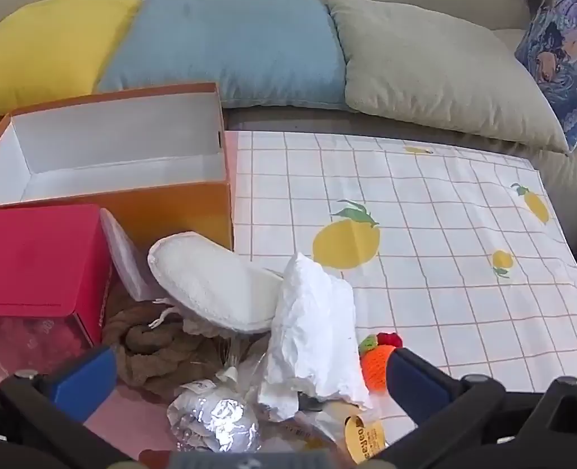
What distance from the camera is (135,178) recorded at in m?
0.546

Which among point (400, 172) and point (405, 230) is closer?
point (405, 230)

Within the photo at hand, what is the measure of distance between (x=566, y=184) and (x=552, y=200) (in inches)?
1.94

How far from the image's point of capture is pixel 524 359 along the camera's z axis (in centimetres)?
39.5

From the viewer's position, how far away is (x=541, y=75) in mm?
787

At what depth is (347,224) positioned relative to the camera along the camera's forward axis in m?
0.517

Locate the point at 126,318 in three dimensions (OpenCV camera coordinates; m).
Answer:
(-0.135, 0.070, 0.330)

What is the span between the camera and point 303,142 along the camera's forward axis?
629mm

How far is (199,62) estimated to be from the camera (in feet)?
2.063

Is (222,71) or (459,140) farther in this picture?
(459,140)

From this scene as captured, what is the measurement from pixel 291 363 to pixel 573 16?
969mm

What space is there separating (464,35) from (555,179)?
0.355 m

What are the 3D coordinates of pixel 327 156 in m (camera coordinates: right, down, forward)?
(0.057, -0.113, 0.609)

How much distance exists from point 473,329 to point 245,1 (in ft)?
2.377

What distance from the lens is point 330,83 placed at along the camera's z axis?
661 millimetres

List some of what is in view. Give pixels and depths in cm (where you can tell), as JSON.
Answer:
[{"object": "empty orange box", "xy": [169, 209], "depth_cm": 37.4}, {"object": "white slipper", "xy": [214, 288], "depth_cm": 31.3}, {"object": "pink-lidded clear container", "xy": [34, 277]}, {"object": "foil wrapper", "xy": [220, 423], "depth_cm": 27.7}, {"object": "brown cloth", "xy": [158, 344], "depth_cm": 32.4}, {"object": "crumpled white cloth", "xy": [310, 327], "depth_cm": 29.9}]

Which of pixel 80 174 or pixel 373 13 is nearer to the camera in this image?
pixel 80 174

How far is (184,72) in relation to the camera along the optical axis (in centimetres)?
62.4
